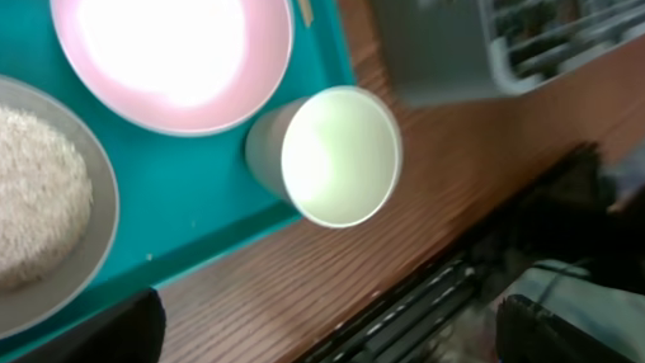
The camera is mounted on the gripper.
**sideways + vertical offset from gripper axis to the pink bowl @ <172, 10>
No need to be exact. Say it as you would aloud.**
Left ten centimetres; up five centimetres.

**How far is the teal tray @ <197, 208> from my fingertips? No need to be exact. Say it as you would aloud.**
Twenty centimetres.

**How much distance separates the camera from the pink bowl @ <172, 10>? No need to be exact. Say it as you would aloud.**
Twenty-four centimetres.

